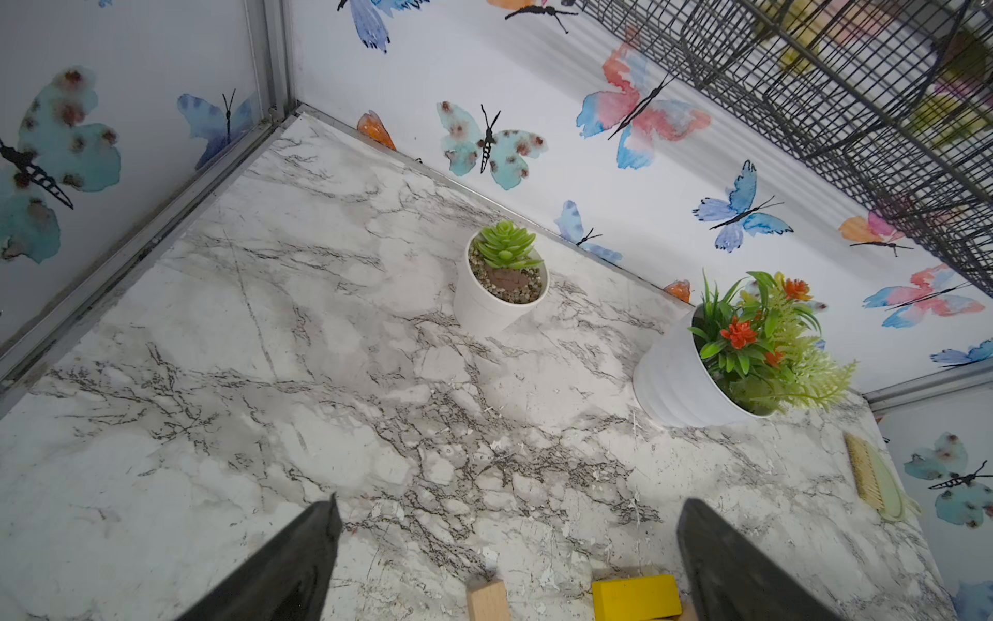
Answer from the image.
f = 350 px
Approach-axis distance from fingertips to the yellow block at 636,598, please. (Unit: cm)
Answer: Approximately 11.5 centimeters
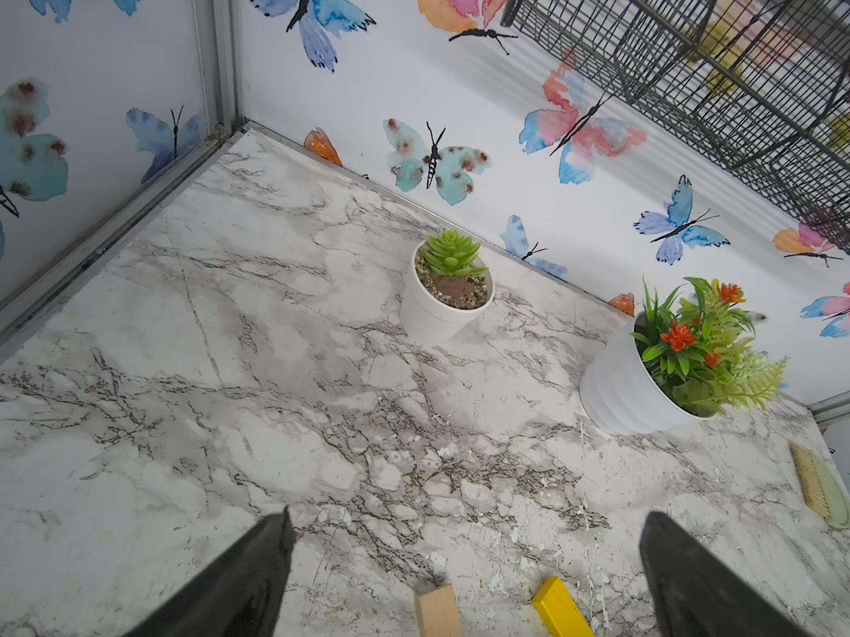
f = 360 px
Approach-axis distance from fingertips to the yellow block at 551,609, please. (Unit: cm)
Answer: Approximately 11.2 centimeters
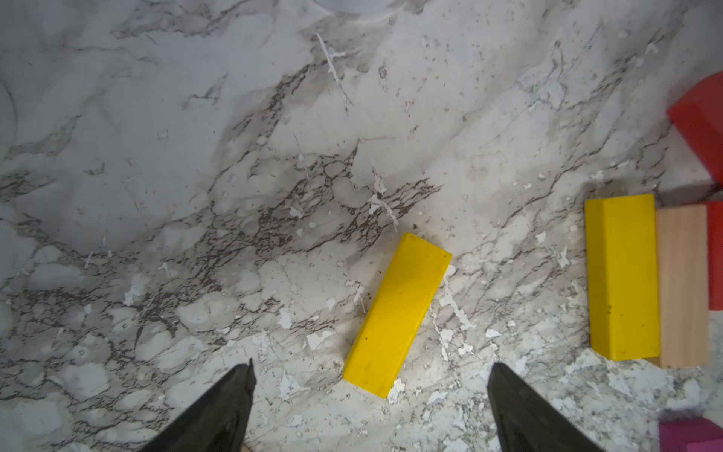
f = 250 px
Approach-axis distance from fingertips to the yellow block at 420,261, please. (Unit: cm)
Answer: Approximately 6.1 centimeters
